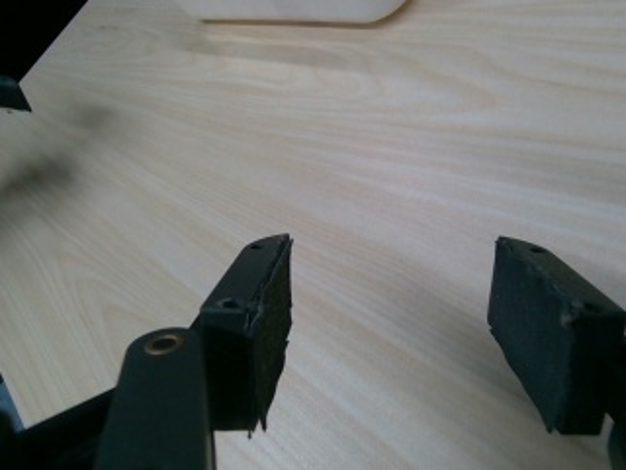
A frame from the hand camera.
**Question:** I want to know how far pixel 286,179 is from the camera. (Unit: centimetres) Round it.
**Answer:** About 21 cm

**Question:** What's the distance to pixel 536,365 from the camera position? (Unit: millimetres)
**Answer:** About 77 mm

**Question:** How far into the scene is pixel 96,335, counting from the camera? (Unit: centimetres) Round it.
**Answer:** About 24 cm

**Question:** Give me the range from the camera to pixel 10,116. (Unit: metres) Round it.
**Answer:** About 0.50 m

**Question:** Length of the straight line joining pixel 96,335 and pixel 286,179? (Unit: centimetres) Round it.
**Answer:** About 13 cm

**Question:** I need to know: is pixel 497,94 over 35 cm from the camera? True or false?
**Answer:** False

